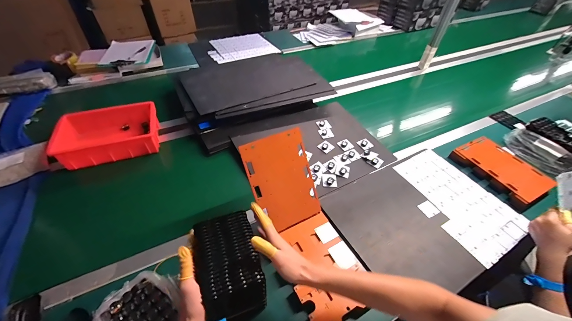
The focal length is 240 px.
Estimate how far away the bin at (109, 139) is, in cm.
85.2
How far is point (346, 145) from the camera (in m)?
0.875
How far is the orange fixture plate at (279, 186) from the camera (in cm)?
61.1
